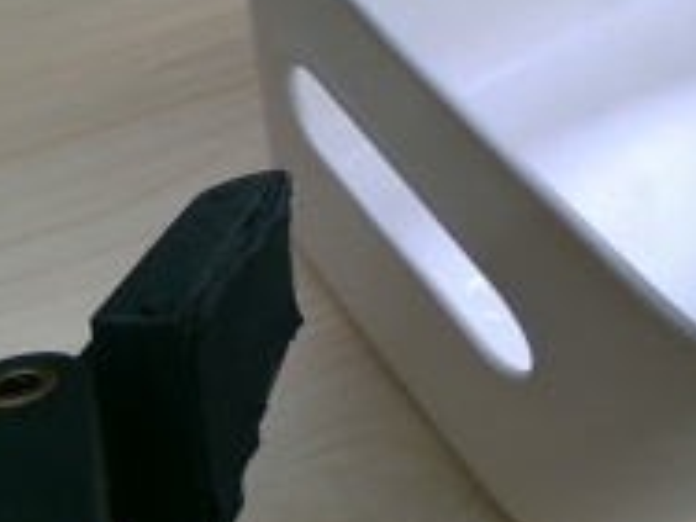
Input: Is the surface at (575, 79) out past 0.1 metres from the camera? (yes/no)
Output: yes
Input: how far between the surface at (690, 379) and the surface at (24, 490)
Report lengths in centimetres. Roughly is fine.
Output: 8
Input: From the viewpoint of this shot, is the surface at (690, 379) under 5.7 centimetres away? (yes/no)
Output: no
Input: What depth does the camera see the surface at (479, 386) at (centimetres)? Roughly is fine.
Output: 19
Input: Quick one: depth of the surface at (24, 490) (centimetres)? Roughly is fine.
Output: 6
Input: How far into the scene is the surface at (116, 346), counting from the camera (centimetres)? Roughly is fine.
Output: 7
